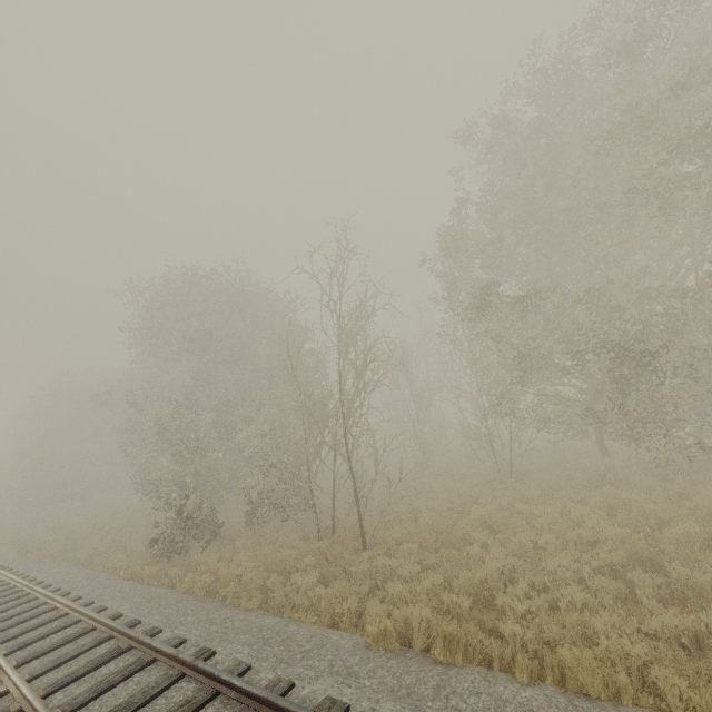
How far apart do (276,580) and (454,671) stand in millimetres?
5925

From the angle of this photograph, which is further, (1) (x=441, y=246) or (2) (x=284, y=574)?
(1) (x=441, y=246)

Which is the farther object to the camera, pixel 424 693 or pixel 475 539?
pixel 475 539

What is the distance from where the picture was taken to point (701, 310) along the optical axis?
35.1 ft

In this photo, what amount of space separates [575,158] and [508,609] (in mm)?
15086

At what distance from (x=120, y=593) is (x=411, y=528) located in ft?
28.8

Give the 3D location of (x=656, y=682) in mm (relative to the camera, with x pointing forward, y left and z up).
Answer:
(4090, -3457, -3751)

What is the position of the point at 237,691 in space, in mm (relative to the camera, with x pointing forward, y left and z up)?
(4883, 1625, -4601)

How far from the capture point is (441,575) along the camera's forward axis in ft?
24.7

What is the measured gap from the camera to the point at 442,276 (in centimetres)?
1848

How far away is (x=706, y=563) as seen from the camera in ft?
20.3

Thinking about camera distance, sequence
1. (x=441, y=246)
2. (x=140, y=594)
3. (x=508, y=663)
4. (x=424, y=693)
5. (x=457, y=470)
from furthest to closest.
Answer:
(x=457, y=470) > (x=441, y=246) > (x=140, y=594) > (x=508, y=663) > (x=424, y=693)

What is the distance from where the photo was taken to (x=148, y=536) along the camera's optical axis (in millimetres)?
17094

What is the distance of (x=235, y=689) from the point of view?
491cm

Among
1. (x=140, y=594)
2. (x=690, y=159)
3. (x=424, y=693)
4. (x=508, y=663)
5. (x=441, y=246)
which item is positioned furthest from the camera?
(x=441, y=246)

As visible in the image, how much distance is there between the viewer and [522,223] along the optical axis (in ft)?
49.5

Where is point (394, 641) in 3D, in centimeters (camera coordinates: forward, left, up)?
(568, -61, -455)

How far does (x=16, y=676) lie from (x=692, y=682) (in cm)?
1015

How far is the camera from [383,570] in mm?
8609

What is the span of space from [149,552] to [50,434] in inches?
1332

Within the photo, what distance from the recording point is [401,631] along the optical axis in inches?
229

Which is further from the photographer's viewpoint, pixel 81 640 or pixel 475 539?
pixel 475 539

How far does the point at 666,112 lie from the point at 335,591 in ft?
46.8
